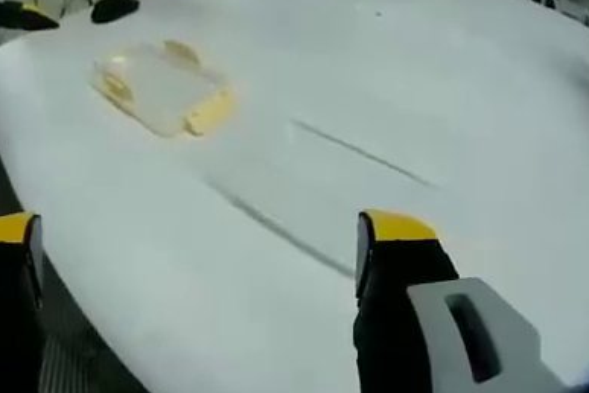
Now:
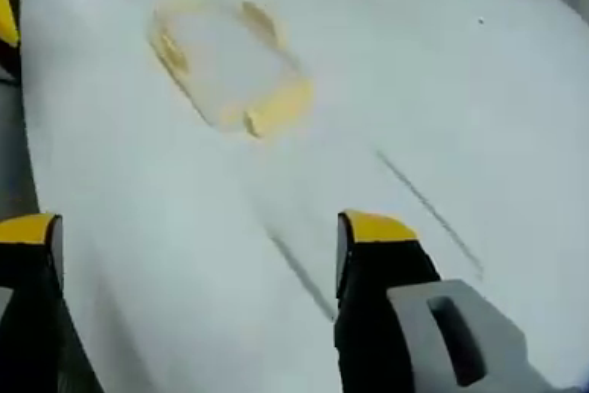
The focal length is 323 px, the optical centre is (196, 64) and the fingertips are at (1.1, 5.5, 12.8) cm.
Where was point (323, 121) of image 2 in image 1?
[252, 113]
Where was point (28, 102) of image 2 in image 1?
out of view
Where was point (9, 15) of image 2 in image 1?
out of view
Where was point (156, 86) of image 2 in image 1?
[104, 116]
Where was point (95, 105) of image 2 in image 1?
[58, 137]
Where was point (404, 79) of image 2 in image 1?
[317, 71]
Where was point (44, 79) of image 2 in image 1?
[8, 124]
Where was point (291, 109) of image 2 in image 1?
[224, 110]
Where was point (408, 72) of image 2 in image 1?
[320, 65]
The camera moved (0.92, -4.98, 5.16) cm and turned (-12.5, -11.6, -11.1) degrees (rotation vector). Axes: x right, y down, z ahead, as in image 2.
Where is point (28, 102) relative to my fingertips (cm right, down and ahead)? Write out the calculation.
Same point in image 1: out of view, so can't triangulate
Depth: about 27.8 cm
Right of the camera: about -16.1 cm
Down from the camera: about 3.7 cm
From the fingertips = (right, down, depth) - fingertips = (-16.1, 3.7, 27.8) - (1.1, 5.5, 12.8) = (-17.2, -1.8, 15.0) cm
Between the fingers? no
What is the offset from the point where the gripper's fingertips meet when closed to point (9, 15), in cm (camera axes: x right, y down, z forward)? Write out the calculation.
Same point in image 1: out of view, so can't triangulate
Depth: about 21.3 cm
Right of the camera: about -14.1 cm
Down from the camera: about -3.7 cm
From the fingertips = (right, down, depth) - fingertips = (-14.1, -3.7, 21.3) - (1.1, 5.5, 12.8) = (-15.2, -9.2, 8.5) cm
Between the fingers? no
